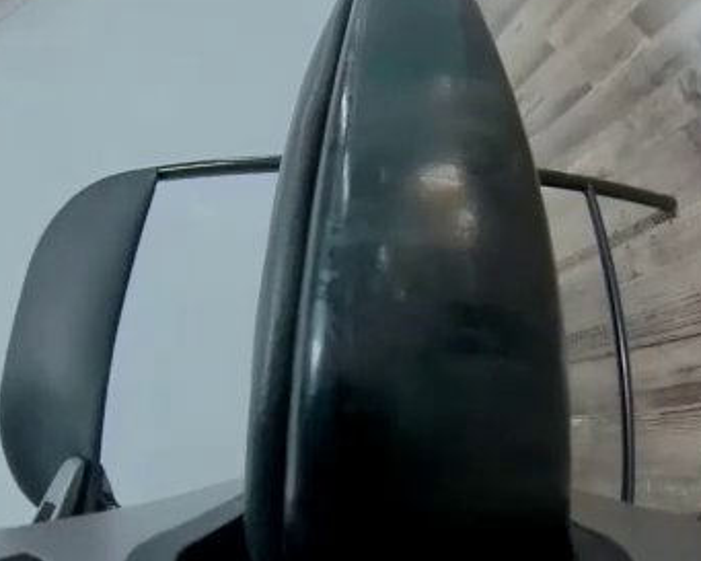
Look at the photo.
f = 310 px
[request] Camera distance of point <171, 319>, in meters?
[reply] 0.754
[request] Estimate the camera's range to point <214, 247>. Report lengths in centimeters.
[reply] 81.7
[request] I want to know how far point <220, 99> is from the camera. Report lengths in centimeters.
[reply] 95.2
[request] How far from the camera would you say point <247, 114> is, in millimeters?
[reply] 952
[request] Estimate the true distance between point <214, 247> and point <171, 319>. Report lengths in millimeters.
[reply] 223
